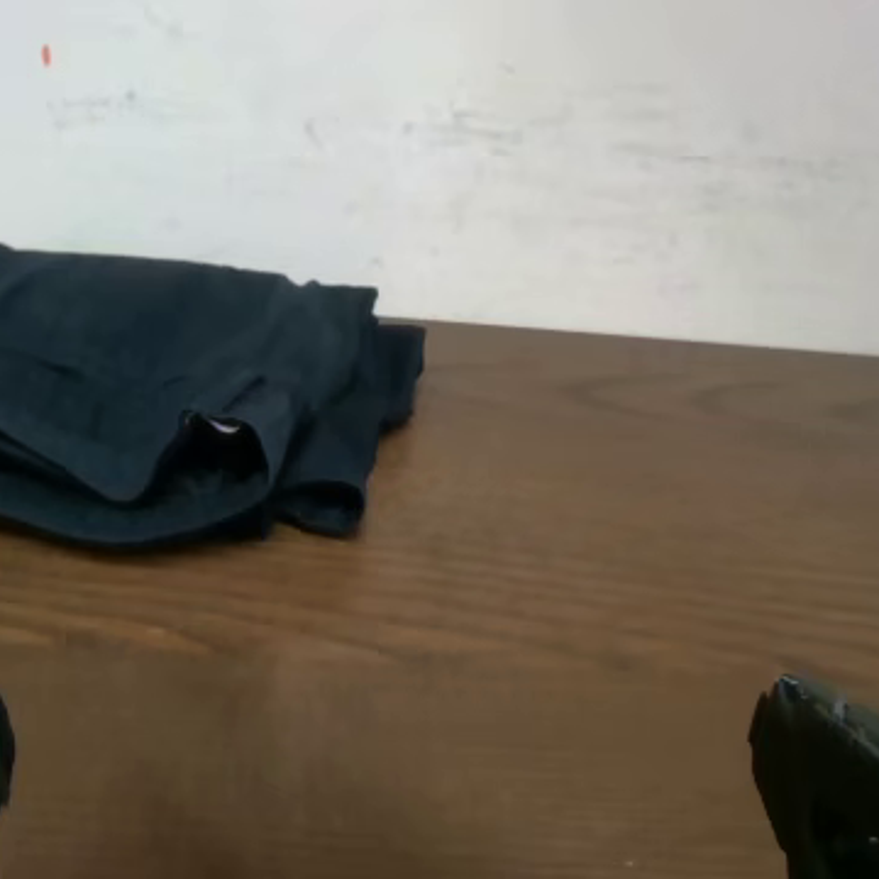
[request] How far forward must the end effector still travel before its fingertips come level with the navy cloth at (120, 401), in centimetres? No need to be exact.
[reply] 31 cm
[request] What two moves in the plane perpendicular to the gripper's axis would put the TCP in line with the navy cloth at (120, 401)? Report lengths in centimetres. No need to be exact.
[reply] 14 cm left and 9 cm down
